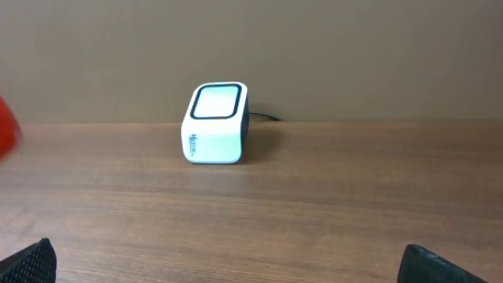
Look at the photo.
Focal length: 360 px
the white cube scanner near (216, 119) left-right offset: Left 0.02m
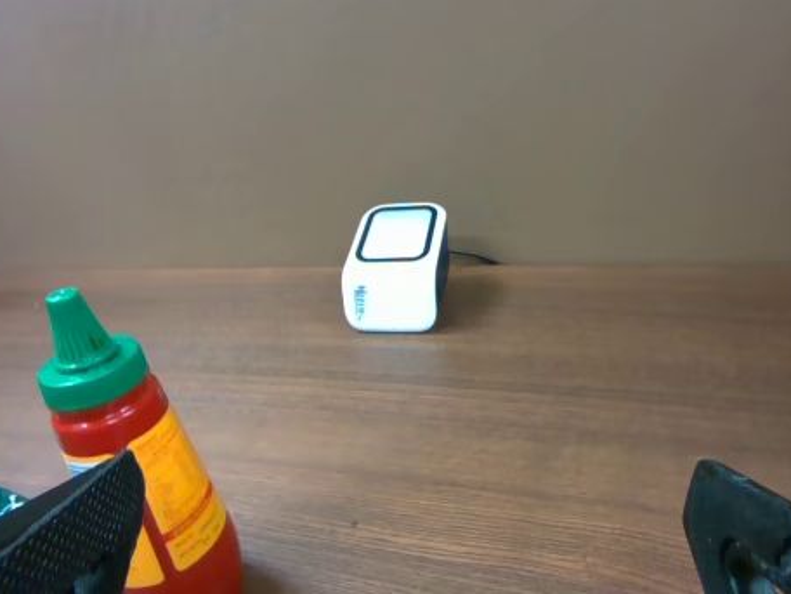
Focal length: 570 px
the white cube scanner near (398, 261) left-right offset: Left 0.02m
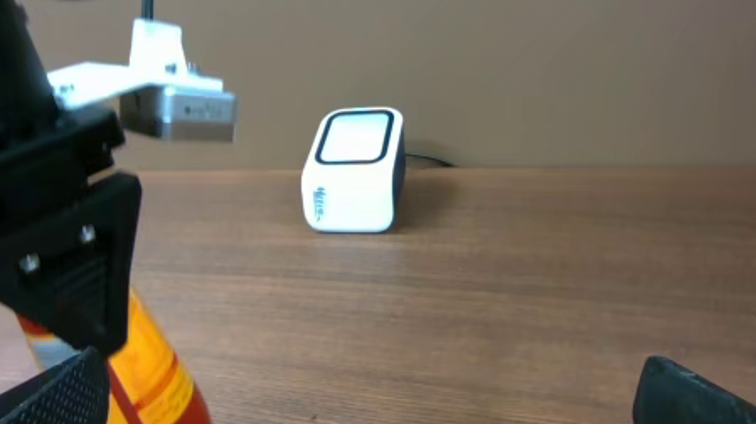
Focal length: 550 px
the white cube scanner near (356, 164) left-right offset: Left 0.02m
